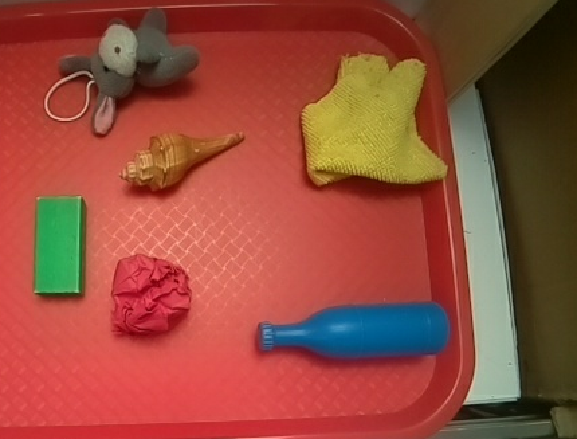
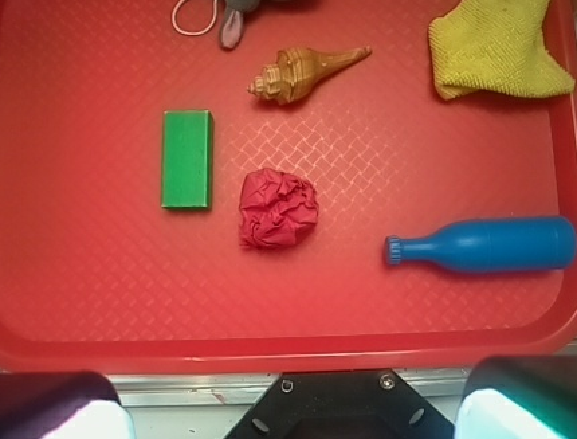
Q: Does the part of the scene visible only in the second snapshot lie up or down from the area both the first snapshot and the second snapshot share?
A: Down.
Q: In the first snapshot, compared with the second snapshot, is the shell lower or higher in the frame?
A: Lower.
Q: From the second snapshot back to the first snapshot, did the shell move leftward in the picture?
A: Yes.
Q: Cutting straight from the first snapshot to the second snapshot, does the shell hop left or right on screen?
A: Right.
